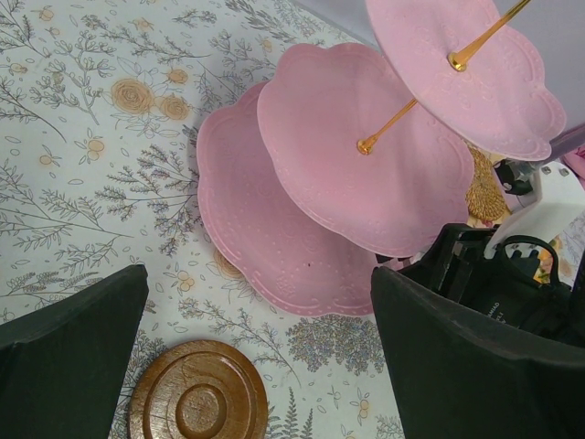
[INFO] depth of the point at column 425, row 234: 0.330 m
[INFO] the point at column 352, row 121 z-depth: 0.342 m
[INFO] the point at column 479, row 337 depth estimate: 0.084 m
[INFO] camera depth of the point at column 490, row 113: 0.253 m
